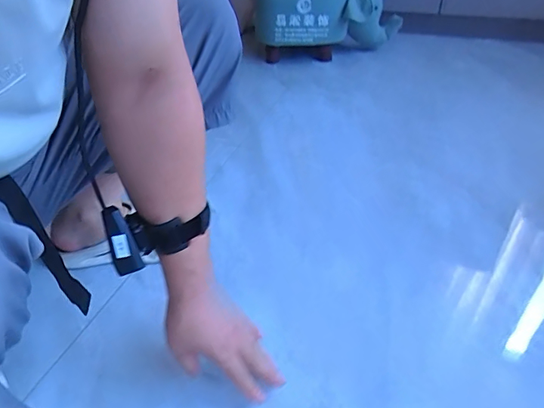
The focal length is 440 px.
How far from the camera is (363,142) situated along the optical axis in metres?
1.118

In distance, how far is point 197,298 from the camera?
1.582 feet

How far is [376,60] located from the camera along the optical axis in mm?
1520

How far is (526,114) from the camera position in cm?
123.6

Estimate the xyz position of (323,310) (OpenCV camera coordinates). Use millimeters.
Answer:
(73, 157, 669)

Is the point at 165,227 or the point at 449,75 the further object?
the point at 449,75

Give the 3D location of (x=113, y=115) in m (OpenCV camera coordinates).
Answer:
(-0.142, -0.080, 0.383)

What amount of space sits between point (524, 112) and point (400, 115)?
316mm

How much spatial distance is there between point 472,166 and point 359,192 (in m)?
0.290

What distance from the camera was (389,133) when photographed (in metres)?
1.160

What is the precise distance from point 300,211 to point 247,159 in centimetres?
21.9

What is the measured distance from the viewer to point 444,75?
57.85 inches

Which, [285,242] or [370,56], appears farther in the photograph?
[370,56]

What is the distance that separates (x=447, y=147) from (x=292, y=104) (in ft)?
1.347

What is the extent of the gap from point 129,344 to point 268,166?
1.685 ft

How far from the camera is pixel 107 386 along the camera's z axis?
579 mm

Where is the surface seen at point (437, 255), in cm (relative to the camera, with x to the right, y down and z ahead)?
(28.0, 8.7, 79.2)

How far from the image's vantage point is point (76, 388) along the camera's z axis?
1.875ft

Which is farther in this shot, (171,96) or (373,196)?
(373,196)

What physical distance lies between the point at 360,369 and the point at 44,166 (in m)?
0.471

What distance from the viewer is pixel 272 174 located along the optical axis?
0.974 m

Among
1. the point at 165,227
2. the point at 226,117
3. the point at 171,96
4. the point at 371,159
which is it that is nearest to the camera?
the point at 171,96

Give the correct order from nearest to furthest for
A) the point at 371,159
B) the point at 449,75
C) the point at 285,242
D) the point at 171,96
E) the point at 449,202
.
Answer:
the point at 171,96 → the point at 285,242 → the point at 449,202 → the point at 371,159 → the point at 449,75
